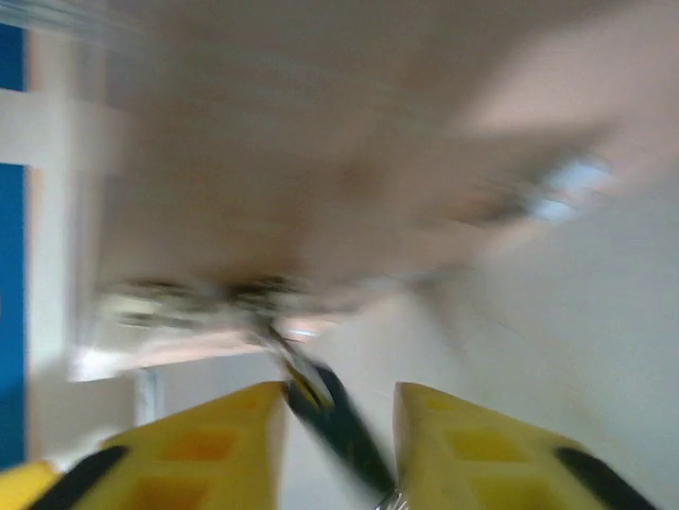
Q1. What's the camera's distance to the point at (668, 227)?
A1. ~7.2 cm

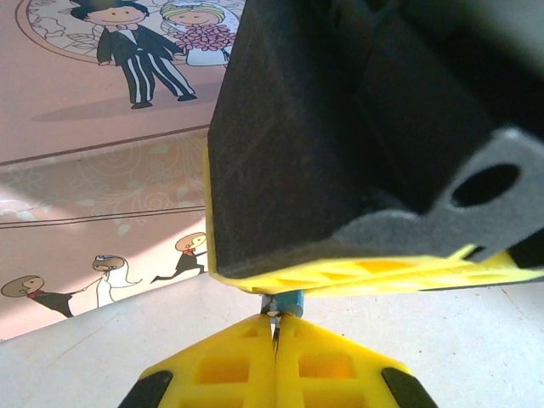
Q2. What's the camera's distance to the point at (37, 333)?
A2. ~13.7 cm

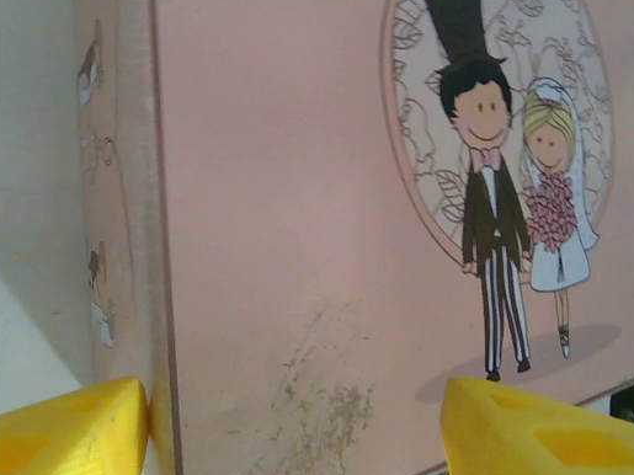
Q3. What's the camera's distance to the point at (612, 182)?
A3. ~18.5 cm

